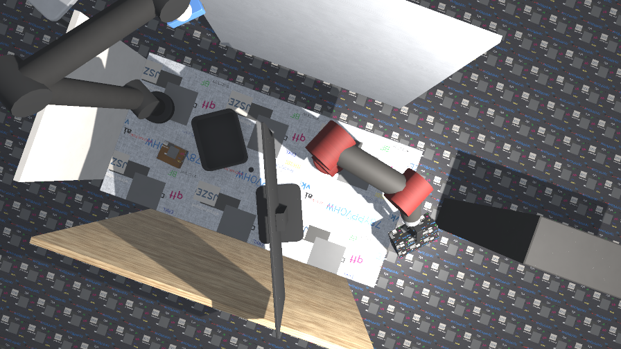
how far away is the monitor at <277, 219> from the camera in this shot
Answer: Estimated at 1.26 m.
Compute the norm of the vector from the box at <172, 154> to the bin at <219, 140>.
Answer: Roughly 0.18 m in a straight line.
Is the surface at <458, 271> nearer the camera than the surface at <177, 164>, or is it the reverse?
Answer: Should be the surface at <177, 164>.
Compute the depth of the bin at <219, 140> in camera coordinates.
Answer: Its depth is about 1.53 m.
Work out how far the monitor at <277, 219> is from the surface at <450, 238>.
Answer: Best guess: 1.52 m.
